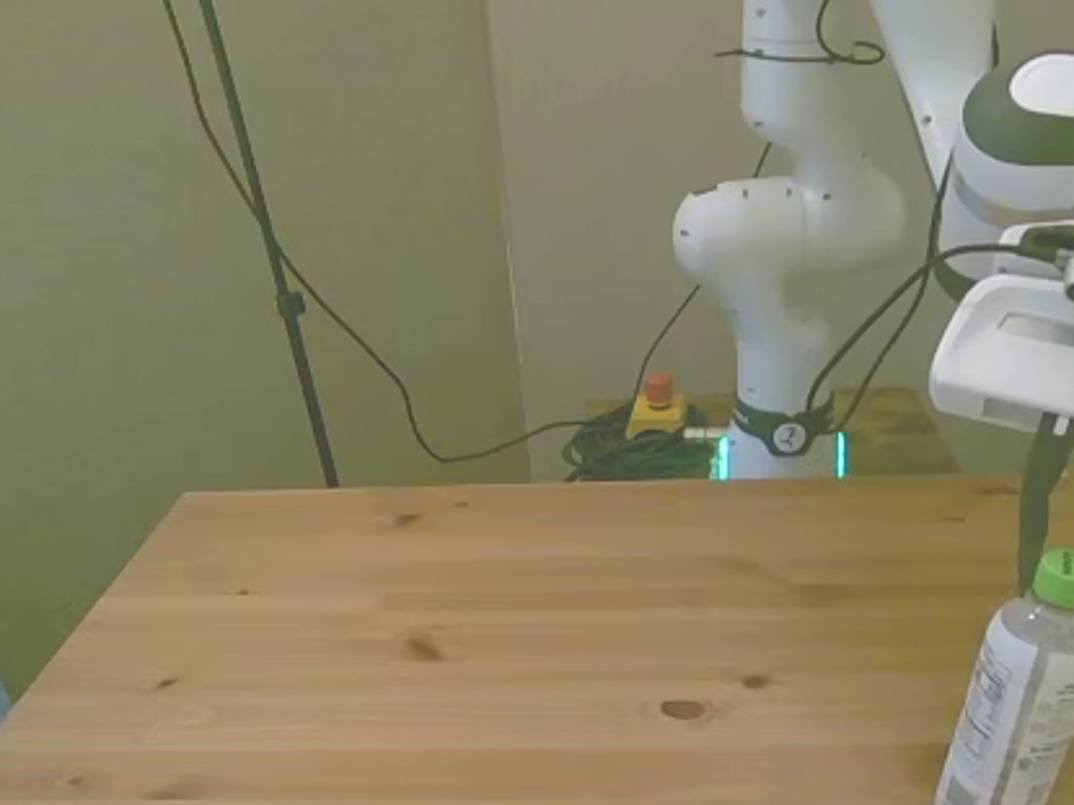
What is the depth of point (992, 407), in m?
0.58
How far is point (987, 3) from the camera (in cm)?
70.4
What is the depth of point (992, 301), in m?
0.57
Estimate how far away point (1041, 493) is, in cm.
53.1
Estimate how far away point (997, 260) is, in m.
0.57
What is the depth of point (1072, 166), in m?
0.56
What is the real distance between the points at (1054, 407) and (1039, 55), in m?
0.21
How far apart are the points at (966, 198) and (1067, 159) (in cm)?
6.8
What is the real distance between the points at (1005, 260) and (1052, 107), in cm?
8.7
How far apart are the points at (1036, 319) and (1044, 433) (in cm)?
7.0
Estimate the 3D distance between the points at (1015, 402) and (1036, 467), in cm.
4.0
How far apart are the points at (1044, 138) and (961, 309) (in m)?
0.10
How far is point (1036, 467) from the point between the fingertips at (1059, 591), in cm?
6.8
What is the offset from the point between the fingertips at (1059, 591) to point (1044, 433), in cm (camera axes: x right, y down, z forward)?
0.1, -8.4, 2.3
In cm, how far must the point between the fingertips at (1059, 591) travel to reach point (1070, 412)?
9.8
